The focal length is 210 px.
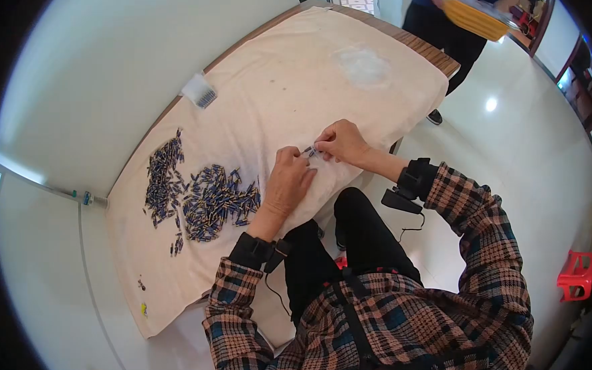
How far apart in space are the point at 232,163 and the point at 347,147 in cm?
28.1

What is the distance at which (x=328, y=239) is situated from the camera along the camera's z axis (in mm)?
1093

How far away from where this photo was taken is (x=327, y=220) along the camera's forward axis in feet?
3.687

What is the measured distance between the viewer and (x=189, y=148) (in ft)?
1.813

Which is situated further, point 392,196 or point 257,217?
point 257,217

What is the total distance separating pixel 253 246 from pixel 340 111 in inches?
13.02

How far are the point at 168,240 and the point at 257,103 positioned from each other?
1.495 feet

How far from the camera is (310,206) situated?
403 millimetres

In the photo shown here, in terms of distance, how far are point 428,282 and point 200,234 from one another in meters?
1.181

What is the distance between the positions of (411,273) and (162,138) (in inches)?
37.08

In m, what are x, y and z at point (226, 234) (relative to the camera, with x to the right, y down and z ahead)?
(-0.158, 0.111, 0.438)

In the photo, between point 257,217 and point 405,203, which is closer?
point 405,203

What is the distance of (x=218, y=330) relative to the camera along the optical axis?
0.803 feet

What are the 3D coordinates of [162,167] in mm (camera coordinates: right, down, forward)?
(-433, -59, 561)

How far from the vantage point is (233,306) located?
0.296 metres

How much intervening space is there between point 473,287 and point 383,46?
595 mm

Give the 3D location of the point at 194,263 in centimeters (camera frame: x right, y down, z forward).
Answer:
(-25.2, 19.1, 43.9)

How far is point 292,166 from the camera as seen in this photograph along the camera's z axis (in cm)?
35.6

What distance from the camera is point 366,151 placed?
316 millimetres

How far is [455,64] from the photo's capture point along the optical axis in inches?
14.94
